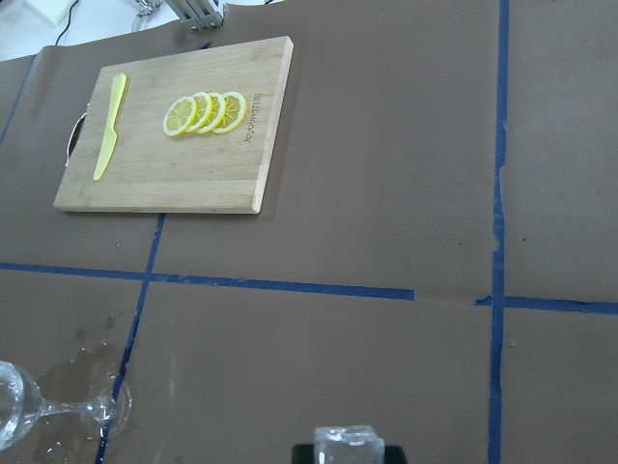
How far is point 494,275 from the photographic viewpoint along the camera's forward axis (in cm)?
39.9

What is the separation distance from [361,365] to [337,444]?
0.899 feet

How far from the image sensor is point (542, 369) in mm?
361

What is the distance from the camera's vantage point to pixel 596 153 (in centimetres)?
40.2

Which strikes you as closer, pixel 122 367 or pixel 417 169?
pixel 417 169

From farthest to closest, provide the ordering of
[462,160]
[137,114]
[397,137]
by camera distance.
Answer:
[137,114]
[397,137]
[462,160]

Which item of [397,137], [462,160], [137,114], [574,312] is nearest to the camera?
[574,312]

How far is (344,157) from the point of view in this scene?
502 millimetres

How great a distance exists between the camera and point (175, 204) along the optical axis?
55.0cm

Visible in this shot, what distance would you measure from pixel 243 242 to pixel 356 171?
151 mm

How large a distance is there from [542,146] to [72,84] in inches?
28.33

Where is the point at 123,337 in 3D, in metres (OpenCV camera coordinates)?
(-0.222, 0.127, 0.530)

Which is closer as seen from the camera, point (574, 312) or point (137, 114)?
point (574, 312)

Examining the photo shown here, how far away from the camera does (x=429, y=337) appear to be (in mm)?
402

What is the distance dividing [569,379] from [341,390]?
0.189 meters

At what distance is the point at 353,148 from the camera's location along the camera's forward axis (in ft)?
1.642

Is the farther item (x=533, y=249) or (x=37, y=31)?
(x=37, y=31)

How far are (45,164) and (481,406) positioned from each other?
2.284ft

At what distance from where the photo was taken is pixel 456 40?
49.8 cm

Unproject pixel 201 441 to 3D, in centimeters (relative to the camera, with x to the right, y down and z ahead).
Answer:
(-11.0, 21.2, 45.0)

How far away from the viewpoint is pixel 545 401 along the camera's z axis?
353 mm

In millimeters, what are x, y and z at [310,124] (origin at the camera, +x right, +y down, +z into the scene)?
(0, -127, 534)

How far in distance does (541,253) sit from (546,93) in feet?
0.541
